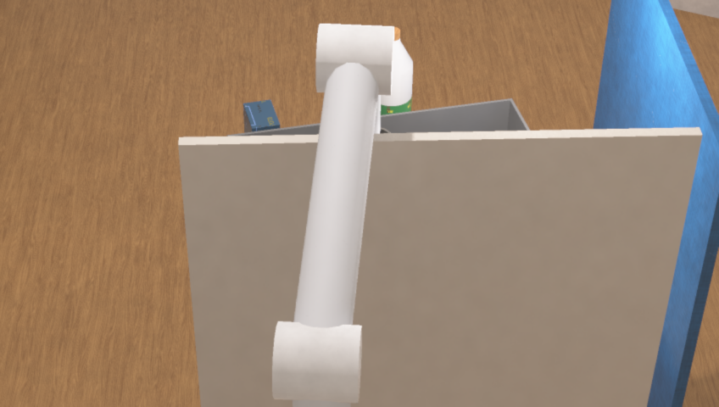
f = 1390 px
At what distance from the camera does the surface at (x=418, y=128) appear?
2.88 metres
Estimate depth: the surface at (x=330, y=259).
1.85 metres
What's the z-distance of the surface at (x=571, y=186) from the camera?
2.16 metres
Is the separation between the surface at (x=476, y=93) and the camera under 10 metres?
Yep
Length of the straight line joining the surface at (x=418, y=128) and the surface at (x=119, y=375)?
1.34 metres
